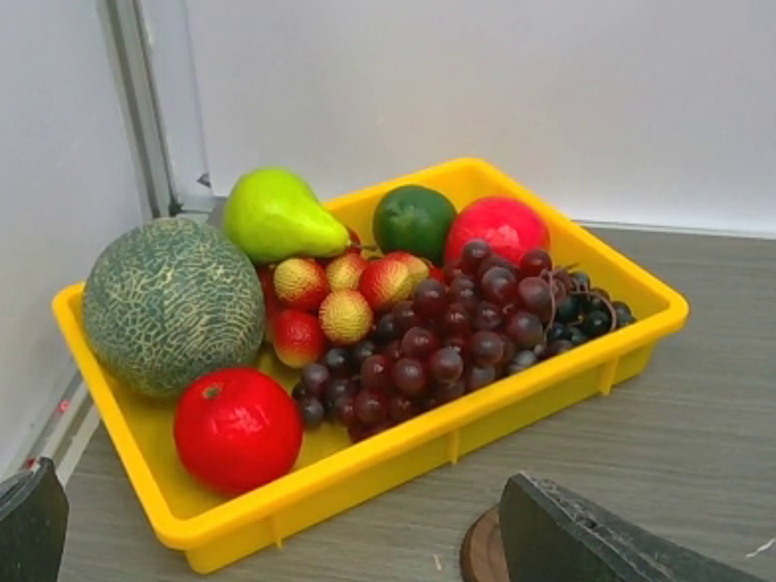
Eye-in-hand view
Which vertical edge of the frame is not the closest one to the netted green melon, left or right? Right.
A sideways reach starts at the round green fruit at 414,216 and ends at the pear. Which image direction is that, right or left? Left.
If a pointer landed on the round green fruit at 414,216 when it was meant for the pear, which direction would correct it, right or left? Left.
